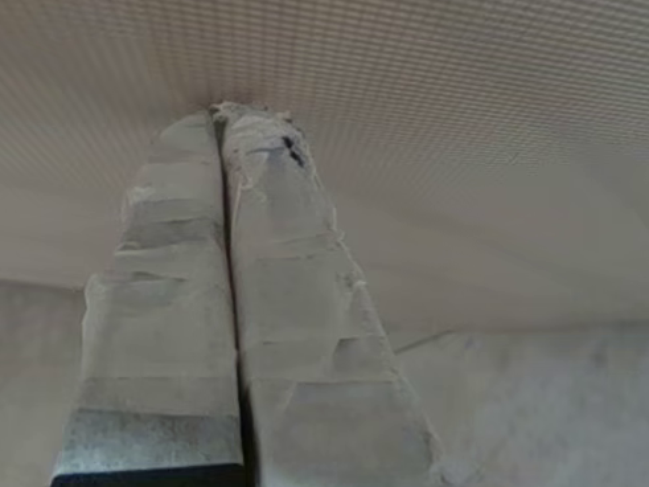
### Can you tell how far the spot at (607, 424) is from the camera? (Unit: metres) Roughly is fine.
The depth is 0.80 metres.

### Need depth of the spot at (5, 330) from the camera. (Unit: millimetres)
1132 millimetres from the camera.

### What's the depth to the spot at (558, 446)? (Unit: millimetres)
815 millimetres, roughly.

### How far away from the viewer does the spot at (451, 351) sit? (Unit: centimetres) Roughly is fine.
I'd estimate 86 centimetres.

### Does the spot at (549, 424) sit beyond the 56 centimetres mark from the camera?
Yes

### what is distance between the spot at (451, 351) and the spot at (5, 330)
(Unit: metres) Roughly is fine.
They're about 0.62 metres apart.

